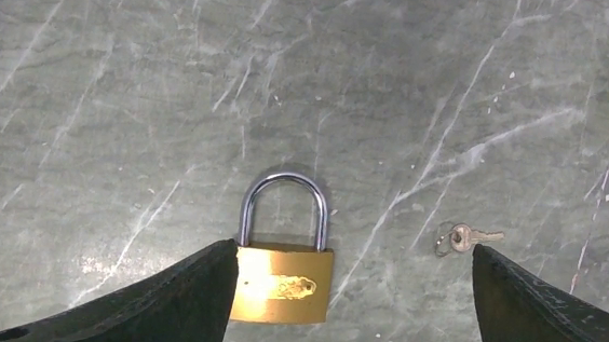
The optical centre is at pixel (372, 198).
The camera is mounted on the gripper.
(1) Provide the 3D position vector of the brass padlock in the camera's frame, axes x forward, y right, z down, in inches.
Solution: (11.8, -2.2, 1.8)
